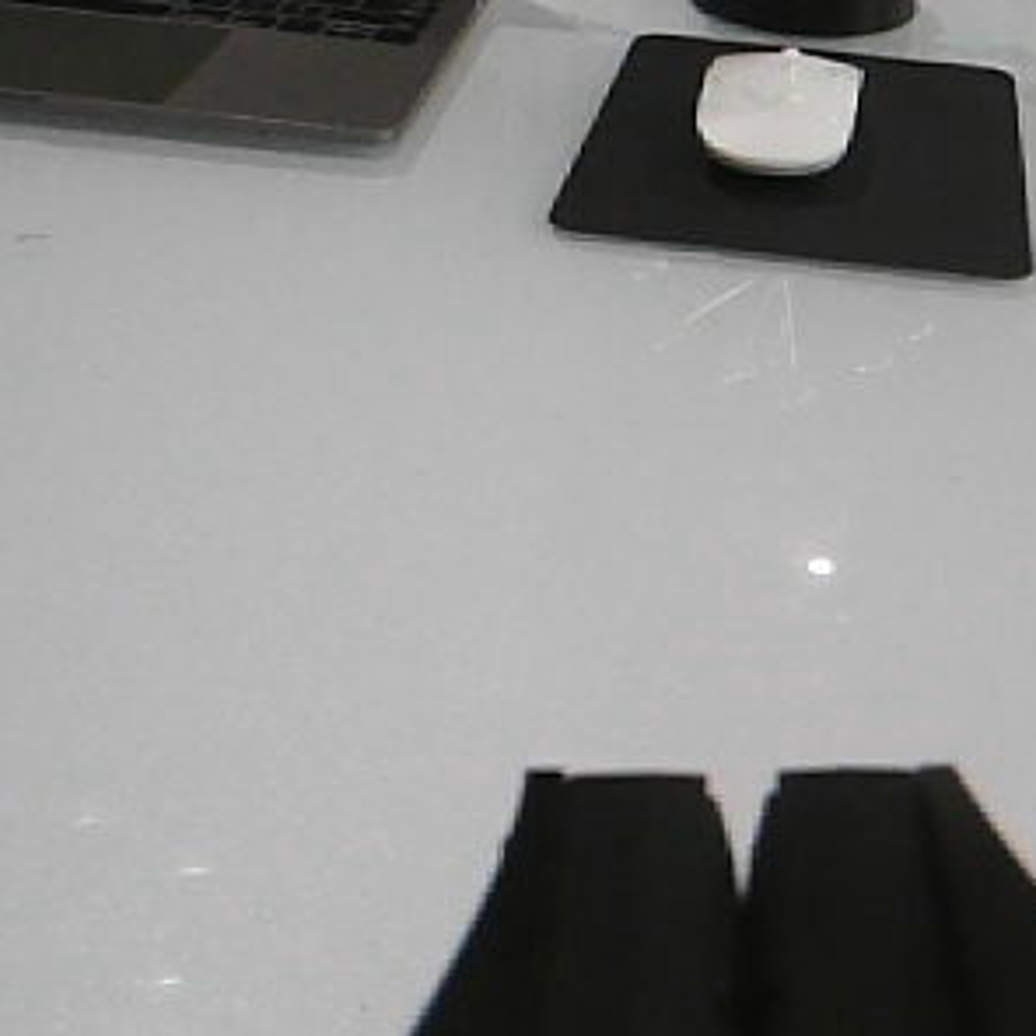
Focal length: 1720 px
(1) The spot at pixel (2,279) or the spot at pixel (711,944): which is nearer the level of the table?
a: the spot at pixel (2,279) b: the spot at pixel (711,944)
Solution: a: the spot at pixel (2,279)
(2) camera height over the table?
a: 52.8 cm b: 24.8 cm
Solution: b: 24.8 cm
